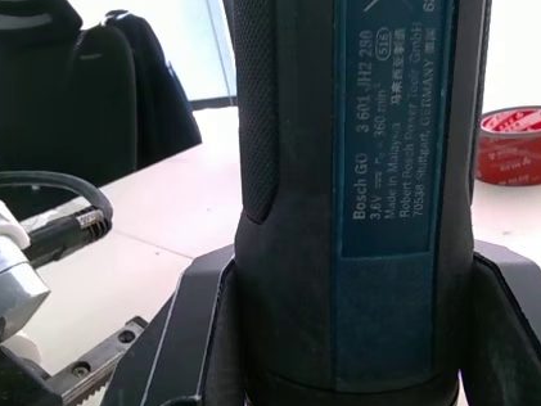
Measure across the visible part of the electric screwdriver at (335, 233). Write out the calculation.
True size ~ 3.5 cm
Edge pixels: (237, 233), (470, 233)
Apparent size = 470 - 237 = 233 px
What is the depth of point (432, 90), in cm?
6.3
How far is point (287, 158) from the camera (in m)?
0.067
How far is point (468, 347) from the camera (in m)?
0.082
